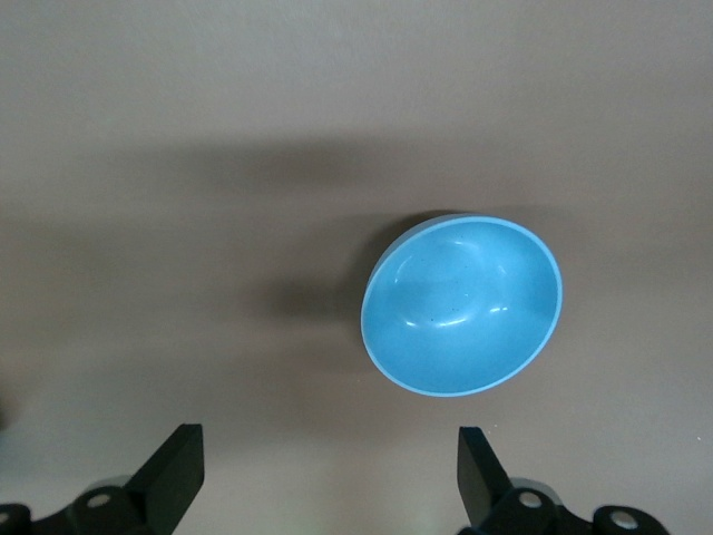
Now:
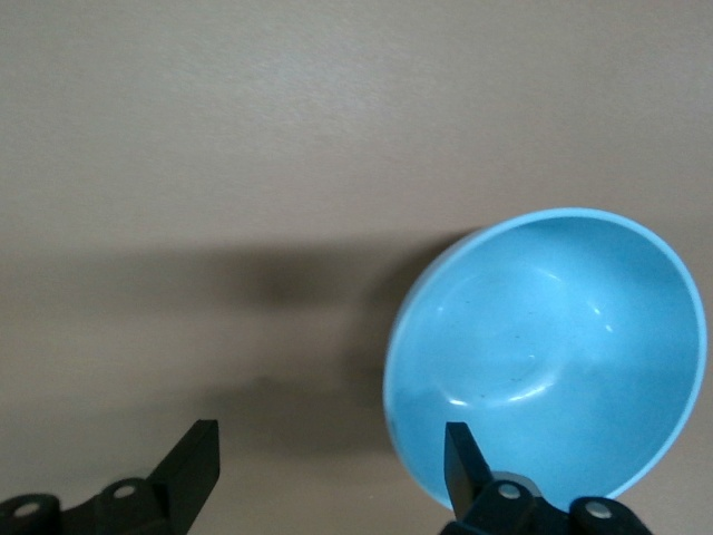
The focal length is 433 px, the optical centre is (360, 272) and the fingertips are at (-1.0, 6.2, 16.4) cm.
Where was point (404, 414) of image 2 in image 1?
[374, 331]
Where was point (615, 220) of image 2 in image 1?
[513, 226]
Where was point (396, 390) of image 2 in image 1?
[368, 318]
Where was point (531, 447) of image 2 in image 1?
[460, 350]
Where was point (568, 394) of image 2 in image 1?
[487, 319]
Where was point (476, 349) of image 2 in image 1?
[427, 289]
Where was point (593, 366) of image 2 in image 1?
[501, 302]
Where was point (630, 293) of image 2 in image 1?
[522, 263]
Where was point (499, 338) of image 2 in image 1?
[444, 283]
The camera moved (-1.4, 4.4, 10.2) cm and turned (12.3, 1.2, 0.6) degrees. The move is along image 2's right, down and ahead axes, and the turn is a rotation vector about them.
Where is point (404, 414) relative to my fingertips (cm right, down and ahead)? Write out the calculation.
Match in image 1: (374, 331)
Lens distortion: small
Without the rotation = (374, 331) rotated by (-12.3, -1.2, -0.6) degrees = (367, 430)
Disparity in x = 367 - 404 = -37 px
Pixels from centre = 367 - 360 = 7 px
Depth = (focal length * move right - pixels from centre * move ahead) / disparity = (433 * (-1.4) - 7 * 10.2) / (-37) = (-606.2 - 71.4) / (-37) = -677.6 / (-37) = 18.3 cm
Right of the camera = (x - centre x) * depth / focal length = (404 - 360) * 18.3 / 433 = 1.9 cm
Down from the camera = (y - centre y) * depth / focal length = (414 - 272) * 18.3 / 433 = 6.0 cm
From the fingertips = (right, down, depth) - fingertips = (1.9, 6.0, 18.3) - (-1.0, 6.2, 16.4) = (2.9, -0.2, 1.9) cm
Would closing now pinch that exact spot? no
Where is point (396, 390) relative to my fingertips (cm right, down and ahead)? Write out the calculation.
Match in image 1: (368, 318)
Lens distortion: small
Without the rotation = (368, 318) rotated by (-12.3, -1.2, -0.6) degrees = (360, 416)
Disparity in x = 360 - 396 = -36 px
Pixels from centre = 360 - 360 = 0 px
Depth = (focal length * move right - pixels from centre * move ahead) / disparity = (433 * (-1.4) - 0 * 10.2) / (-36) = (-606.2 - 0) / (-36) = -606.2 / (-36) = 16.8 cm
Right of the camera = (x - centre x) * depth / focal length = (396 - 360) * 16.8 / 433 = 1.4 cm
Down from the camera = (y - centre y) * depth / focal length = (390 - 272) * 16.8 / 433 = 4.6 cm
From the fingertips = (right, down, depth) - fingertips = (1.4, 4.6, 16.8) - (-1.0, 6.2, 16.4) = (2.4, -1.6, 0.4) cm
Would closing now pinch that exact spot? maybe
